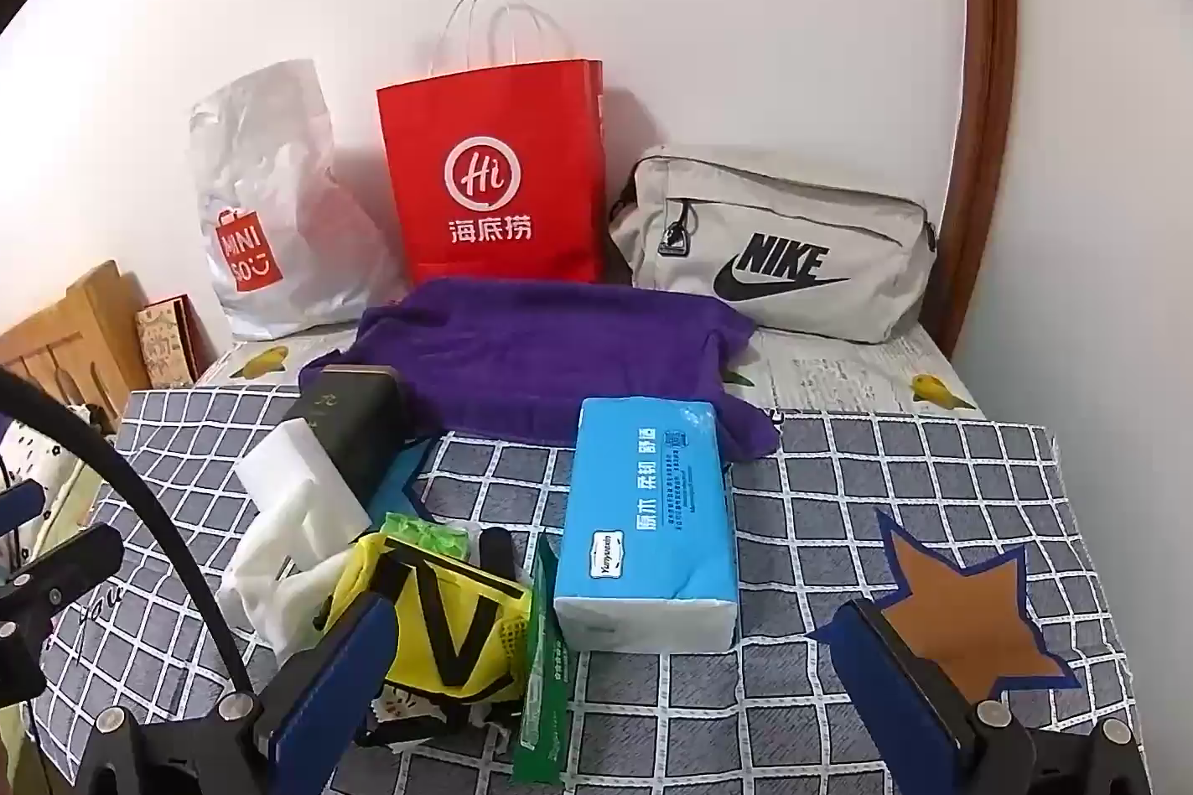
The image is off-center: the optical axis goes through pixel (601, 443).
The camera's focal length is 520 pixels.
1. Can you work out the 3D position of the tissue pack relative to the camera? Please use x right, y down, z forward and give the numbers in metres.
0.016, 0.058, 0.237
